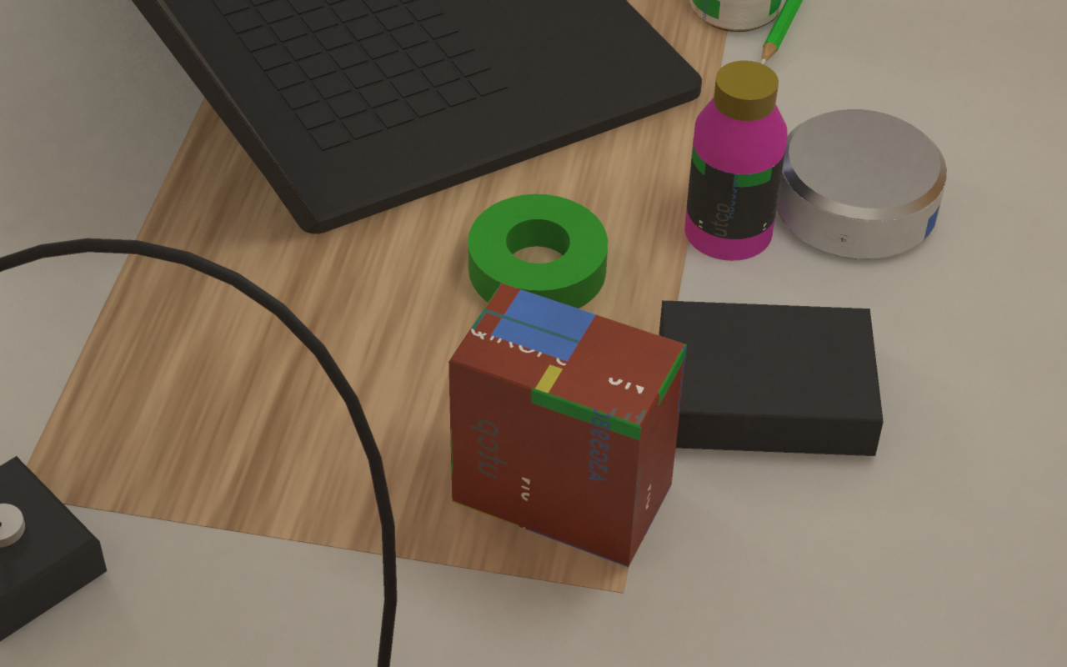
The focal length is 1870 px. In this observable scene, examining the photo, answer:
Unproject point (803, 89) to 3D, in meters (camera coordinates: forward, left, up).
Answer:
(1.047, -0.151, 0.136)

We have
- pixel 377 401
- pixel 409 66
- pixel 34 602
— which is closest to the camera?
pixel 34 602

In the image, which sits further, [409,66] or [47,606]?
[409,66]

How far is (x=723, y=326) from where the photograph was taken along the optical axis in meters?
0.882

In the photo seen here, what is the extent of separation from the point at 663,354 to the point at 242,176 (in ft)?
1.022

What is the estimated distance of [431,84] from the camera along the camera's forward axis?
1.025 m

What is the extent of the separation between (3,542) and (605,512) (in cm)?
25.3

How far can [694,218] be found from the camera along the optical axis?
944 millimetres

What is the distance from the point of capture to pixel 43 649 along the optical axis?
2.568 feet

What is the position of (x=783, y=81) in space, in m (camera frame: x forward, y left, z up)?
(1.052, -0.140, 0.142)

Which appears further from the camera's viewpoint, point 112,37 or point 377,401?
point 112,37

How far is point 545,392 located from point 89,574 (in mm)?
214

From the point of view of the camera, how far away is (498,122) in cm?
100.3

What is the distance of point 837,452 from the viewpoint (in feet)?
2.821

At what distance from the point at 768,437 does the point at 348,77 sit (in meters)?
0.330

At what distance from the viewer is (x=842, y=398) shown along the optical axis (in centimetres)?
85.2

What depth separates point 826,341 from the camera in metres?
0.876

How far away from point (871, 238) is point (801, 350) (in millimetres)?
96

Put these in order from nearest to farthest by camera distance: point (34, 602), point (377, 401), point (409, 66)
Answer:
1. point (34, 602)
2. point (377, 401)
3. point (409, 66)

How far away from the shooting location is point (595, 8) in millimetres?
1075

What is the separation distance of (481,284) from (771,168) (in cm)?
15.3

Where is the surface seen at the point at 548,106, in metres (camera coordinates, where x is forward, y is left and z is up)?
(1.014, -0.008, 0.123)
